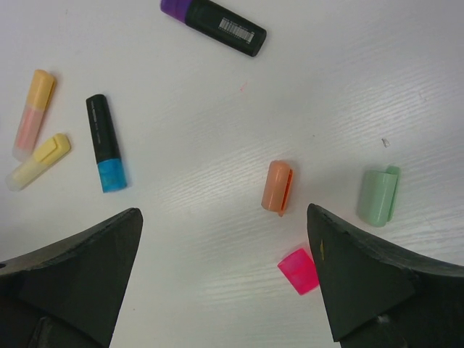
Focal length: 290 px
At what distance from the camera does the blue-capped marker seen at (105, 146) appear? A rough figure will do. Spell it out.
thirty centimetres
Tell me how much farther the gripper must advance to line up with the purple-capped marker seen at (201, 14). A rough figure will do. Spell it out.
eighteen centimetres
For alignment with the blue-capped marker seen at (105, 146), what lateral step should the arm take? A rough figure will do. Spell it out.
left thirteen centimetres
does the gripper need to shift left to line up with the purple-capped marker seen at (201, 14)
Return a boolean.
true
